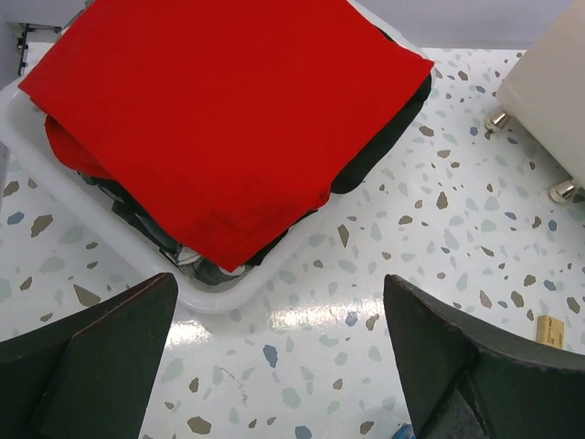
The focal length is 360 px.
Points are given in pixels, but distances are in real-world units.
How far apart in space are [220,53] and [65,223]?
23.5 centimetres

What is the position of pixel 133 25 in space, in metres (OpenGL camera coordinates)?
(-0.127, 0.152, -0.271)

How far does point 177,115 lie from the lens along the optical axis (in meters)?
0.236

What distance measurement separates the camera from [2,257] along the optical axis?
0.336 m

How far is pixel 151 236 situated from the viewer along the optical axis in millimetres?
287

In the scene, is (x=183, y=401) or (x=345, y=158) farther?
(x=183, y=401)

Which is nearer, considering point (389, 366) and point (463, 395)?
point (463, 395)

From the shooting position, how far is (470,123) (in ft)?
1.603

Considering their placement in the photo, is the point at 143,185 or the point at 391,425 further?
the point at 391,425

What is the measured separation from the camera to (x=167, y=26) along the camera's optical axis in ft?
0.901

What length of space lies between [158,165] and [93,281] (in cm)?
18.9

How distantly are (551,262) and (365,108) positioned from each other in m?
0.317

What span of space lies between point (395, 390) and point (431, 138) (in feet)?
1.023

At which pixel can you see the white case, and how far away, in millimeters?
(220,294), 255 millimeters

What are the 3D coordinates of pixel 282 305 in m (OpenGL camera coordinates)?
(-0.016, -0.083, -0.360)

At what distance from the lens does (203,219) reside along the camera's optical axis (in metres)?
0.224

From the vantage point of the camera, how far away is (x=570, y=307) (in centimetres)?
40.6

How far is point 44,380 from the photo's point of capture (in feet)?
0.229
